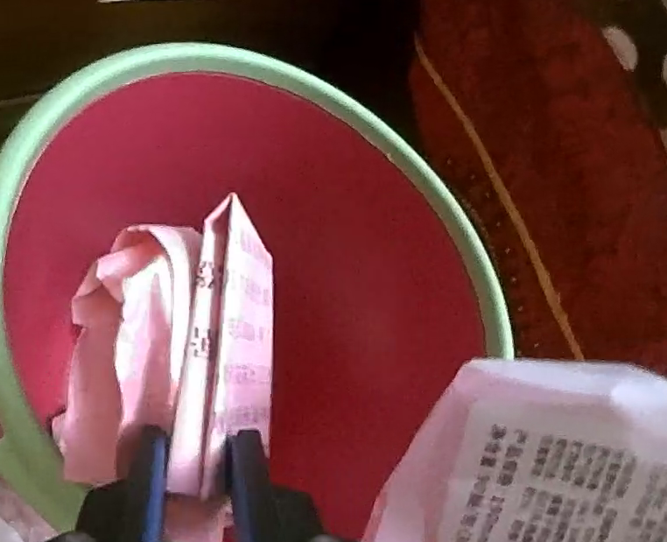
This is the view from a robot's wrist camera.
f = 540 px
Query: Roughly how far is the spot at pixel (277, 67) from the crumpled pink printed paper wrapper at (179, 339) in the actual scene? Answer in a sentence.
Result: The crumpled pink printed paper wrapper at (179, 339) lies at a distance from the spot at pixel (277, 67) of about 19 cm.
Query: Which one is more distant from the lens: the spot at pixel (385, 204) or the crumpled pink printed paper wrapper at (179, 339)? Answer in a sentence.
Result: Between the spot at pixel (385, 204) and the crumpled pink printed paper wrapper at (179, 339), the more distant from the lens is the spot at pixel (385, 204).
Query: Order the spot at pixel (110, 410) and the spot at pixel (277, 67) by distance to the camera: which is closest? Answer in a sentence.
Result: Out of the spot at pixel (110, 410) and the spot at pixel (277, 67), closest to the camera is the spot at pixel (110, 410).
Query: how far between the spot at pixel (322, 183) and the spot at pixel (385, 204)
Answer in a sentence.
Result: The spot at pixel (385, 204) lies at a distance from the spot at pixel (322, 183) of about 4 cm.
